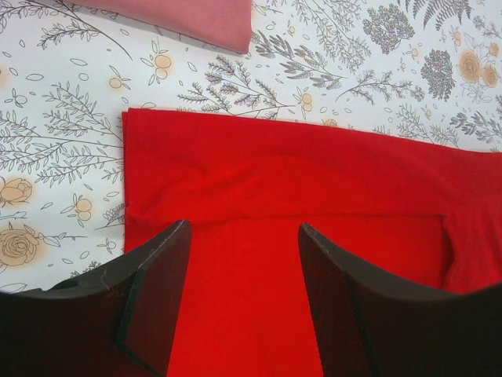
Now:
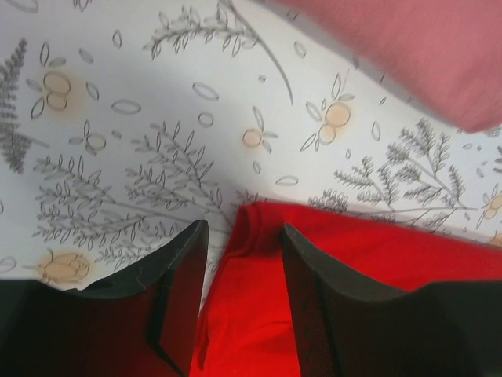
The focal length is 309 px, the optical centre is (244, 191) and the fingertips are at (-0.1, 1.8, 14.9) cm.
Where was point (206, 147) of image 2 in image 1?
[89, 92]
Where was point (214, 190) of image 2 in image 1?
[103, 119]
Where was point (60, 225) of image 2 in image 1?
[7, 158]
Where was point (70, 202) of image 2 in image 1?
[11, 140]
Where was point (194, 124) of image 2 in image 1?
[78, 80]
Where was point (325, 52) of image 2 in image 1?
[139, 30]
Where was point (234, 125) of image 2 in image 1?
[102, 77]
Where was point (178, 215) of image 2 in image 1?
[84, 139]
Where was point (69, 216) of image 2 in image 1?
[12, 150]
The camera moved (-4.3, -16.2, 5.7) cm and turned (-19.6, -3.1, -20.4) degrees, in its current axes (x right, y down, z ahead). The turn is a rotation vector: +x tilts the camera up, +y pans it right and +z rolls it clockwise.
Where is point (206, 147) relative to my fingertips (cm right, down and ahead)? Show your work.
Same point in image 1: (89, 92)
Lens distortion: small
Corrected for the turn = (89, 92) rotated by (19.6, 3.1, 20.4) degrees = (150, -98)
Shift in y = -98 - 147 = -245 px
Pixels from centre = -98 - 191 = -289 px
Depth = (focal length × move down - pixels from centre × move ahead) / shift = (309 × (-16.2) - (-289) × 5.7) / (-245) = (-5005.8 - (-1647.3)) / (-245) = -3358.5 / (-245) = 13.7 cm
Right of the camera = (x - centre x) × depth / focal length = (206 - 244) × 13.7 / 309 = -1.7 cm
Down from the camera = (y - centre y) × depth / focal length = (147 - 191) × 13.7 / 309 = -2.0 cm
Offset = (right, down, depth) - fingertips = (-1.7, -2.0, 13.7) - (-0.1, 1.8, 14.9) = (-1.6, -3.8, -1.2) cm
Between the fingers? no
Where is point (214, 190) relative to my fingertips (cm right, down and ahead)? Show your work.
Same point in image 1: (103, 119)
Lens distortion: small
Corrected for the turn = (103, 119) rotated by (19.6, 3.1, 20.4) degrees = (158, -55)
Shift in y = -55 - 190 = -245 px
Pixels from centre = -55 - 191 = -246 px
Depth = (focal length × move down - pixels from centre × move ahead) / shift = (309 × (-16.2) - (-246) × 5.7) / (-245) = (-5005.8 - (-1402.2)) / (-245) = -3603.6 / (-245) = 14.7 cm
Right of the camera = (x - centre x) × depth / focal length = (214 - 244) × 14.7 / 309 = -1.4 cm
Down from the camera = (y - centre y) × depth / focal length = (190 - 191) × 14.7 / 309 = 0.0 cm
Offset = (right, down, depth) - fingertips = (-1.4, 0.0, 14.7) - (-0.1, 1.8, 14.9) = (-1.3, -1.8, -0.2) cm
Between the fingers? maybe
